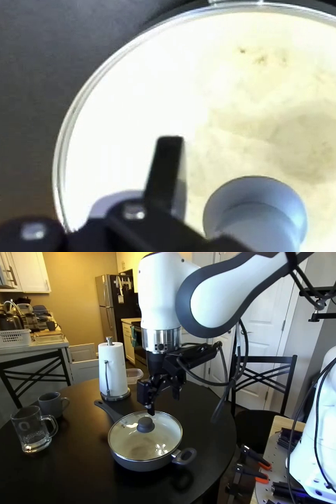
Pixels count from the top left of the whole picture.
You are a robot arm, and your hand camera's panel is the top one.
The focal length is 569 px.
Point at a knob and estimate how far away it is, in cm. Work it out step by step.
Position in the image: (256, 218)
Edges: (212, 195), (305, 236)
Size in pixels = sqrt((305 - 212)^2 + (236 - 195)^2) = 102 px
Actual size ≈ 6.1 cm
Distance = focal length * actual size / size in pixels = 569 * 6.1 / 102 = 34.0 cm
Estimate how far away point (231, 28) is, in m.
0.409
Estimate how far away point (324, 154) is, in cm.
44.5
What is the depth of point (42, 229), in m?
0.107
